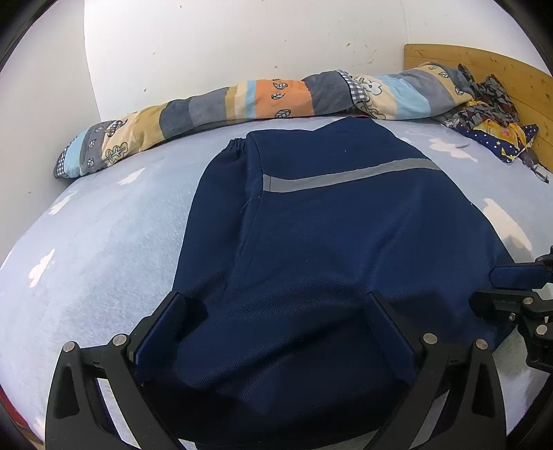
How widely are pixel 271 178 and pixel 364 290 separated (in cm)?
11.7

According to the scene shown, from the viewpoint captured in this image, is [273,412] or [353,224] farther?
[353,224]

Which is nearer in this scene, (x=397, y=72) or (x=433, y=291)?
(x=433, y=291)

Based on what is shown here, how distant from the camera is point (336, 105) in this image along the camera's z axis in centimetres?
52.9

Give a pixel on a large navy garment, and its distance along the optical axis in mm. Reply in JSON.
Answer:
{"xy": [339, 235], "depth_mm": 129}

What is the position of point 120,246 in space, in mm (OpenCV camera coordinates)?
(-183, 18, 204)

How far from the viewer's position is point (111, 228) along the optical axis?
0.787 ft

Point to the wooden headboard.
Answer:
(484, 69)

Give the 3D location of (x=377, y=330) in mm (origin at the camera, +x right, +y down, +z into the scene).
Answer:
(49, 47, 85)

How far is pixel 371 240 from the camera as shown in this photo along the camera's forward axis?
0.408 ft

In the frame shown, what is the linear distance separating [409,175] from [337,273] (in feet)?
0.419

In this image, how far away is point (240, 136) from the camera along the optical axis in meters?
0.479

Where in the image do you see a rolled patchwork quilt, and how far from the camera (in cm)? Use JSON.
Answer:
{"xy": [270, 100], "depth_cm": 53.7}

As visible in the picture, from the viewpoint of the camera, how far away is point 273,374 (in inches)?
3.13

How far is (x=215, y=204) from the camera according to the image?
0.165 meters

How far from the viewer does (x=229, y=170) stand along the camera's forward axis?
201 millimetres

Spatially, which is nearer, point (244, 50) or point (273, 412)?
point (273, 412)

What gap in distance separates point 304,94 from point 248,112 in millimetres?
175

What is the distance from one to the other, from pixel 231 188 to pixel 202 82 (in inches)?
42.30

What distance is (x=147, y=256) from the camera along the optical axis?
7.28 inches
